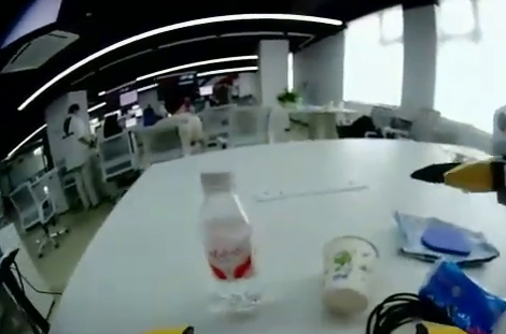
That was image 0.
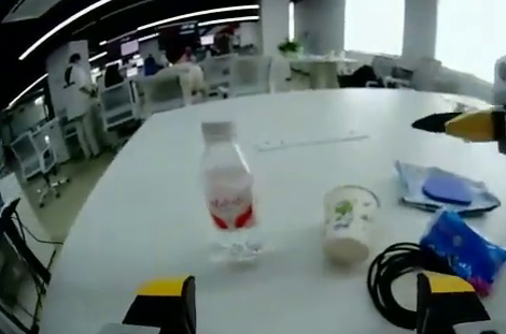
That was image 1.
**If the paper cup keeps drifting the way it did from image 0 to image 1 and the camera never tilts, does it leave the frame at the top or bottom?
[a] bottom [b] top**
[b] top

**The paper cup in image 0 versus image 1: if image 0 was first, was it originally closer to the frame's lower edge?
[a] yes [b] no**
[a] yes

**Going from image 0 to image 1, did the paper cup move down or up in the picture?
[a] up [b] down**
[a] up

